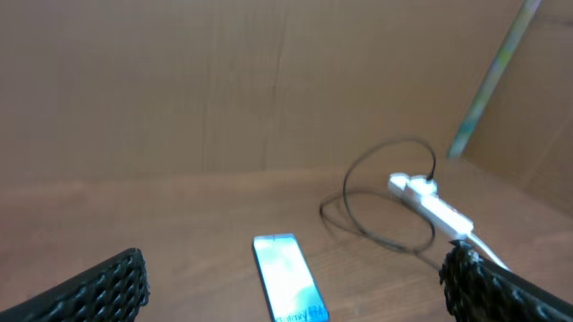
Let me know the depth of pixel (73, 59). (Unit: centimeters) A rough figure will do. Digits only.
47
what depth is pixel (554, 21) at
(Unit: centimeters) A rough figure will do. Digits only.
81
What depth would a depth sensor at the camera report for pixel (335, 246) (centimeters)? A rough figure will do. Digits only.
52
Pixel (296, 194) or pixel (55, 112), which one's closer?
pixel (55, 112)
So how far away from us is pixel (52, 82) in this picture (centimeters)? A rough figure will do. Digits only.
47
dist pixel (123, 226) to pixel (73, 59) (centimeters)? A rough figure will do. Digits only.
28
How far do you reckon pixel (296, 194) is from pixel (335, 246) (centimeters)? A rough figure will do. Digits only.
16
what is distance of pixel (123, 226) to the camera
(Unit: centimeters) A rough figure will do. Digits only.
47
